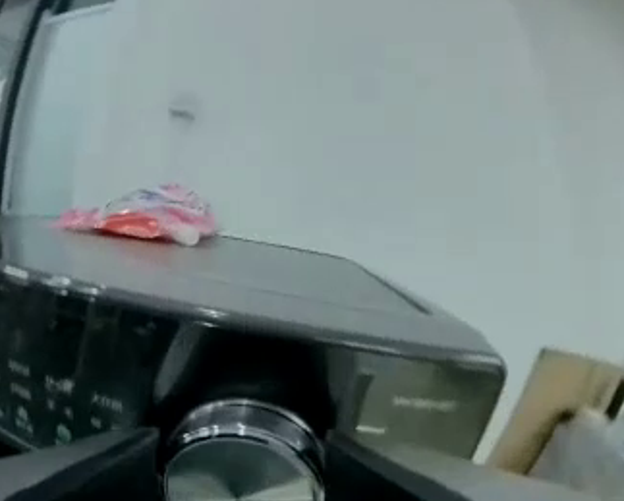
Of the dial located at (240, 469) and the surface at (395, 399), nearest the camera position is the dial located at (240, 469).
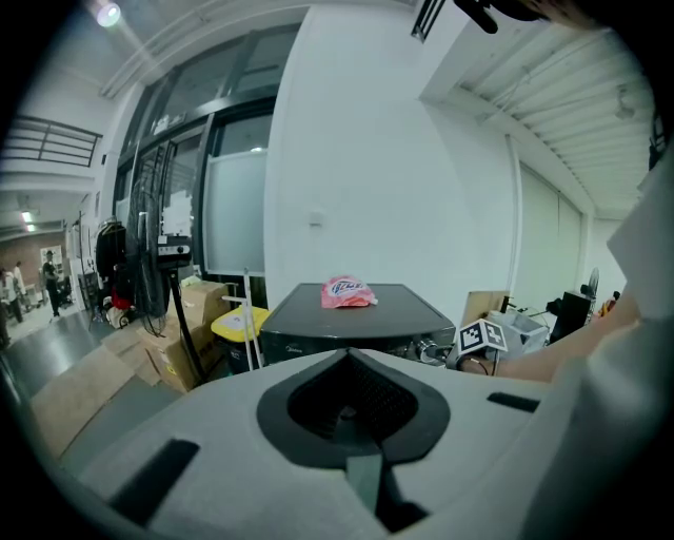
Of the surface at (457, 189) and the surface at (432, 355), nearest the camera position is the surface at (432, 355).
